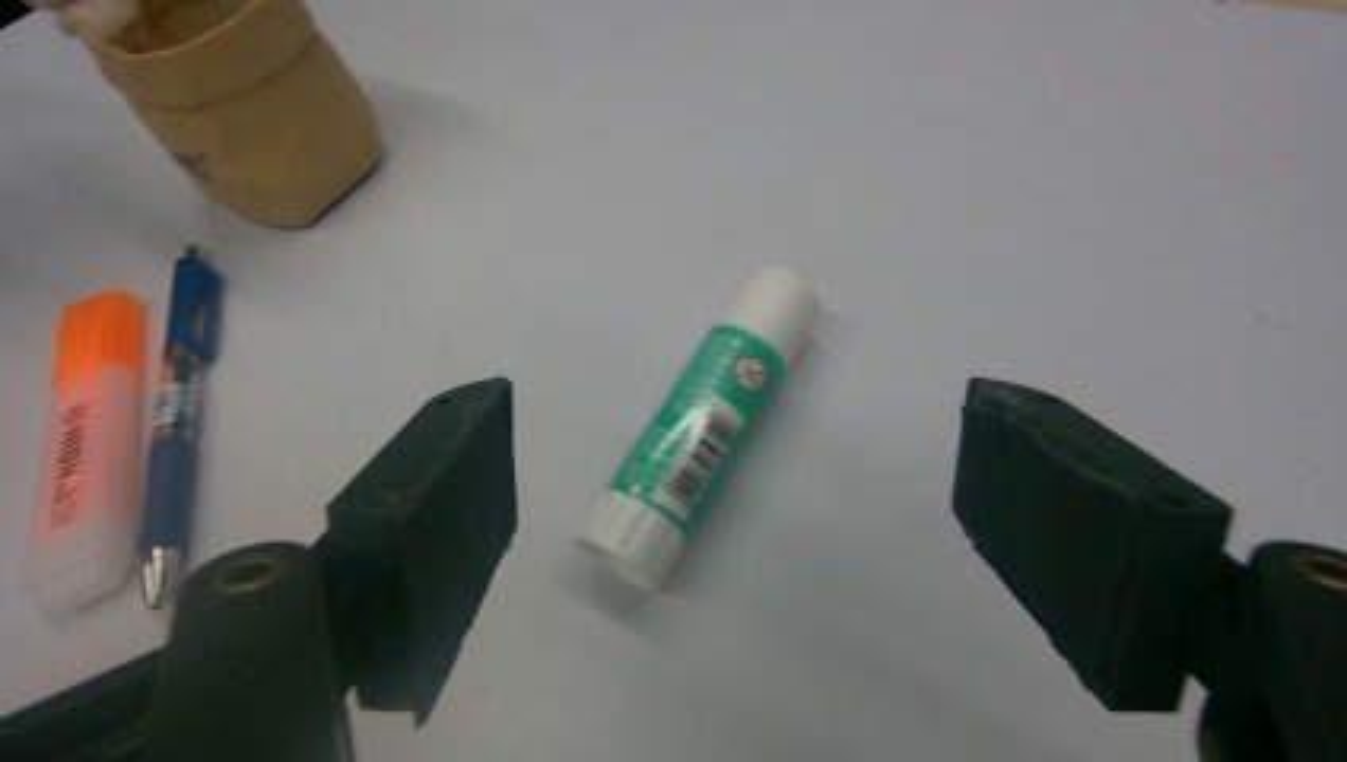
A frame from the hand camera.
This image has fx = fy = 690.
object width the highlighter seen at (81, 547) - 1 in.
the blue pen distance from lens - 10 in.
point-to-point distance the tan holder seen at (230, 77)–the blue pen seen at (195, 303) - 3 in.
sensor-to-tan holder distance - 9 in.
